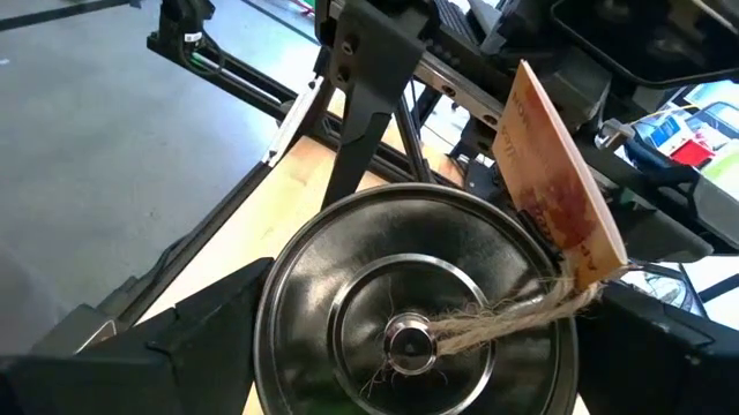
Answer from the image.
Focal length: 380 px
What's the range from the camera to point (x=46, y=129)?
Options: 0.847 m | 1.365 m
1.365 m
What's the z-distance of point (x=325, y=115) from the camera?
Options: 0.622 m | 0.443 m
0.622 m
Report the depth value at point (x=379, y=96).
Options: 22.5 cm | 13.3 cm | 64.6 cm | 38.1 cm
13.3 cm
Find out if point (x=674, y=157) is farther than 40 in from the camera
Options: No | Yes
Yes
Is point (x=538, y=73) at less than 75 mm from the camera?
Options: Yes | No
No
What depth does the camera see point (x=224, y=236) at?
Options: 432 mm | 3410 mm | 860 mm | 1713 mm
432 mm
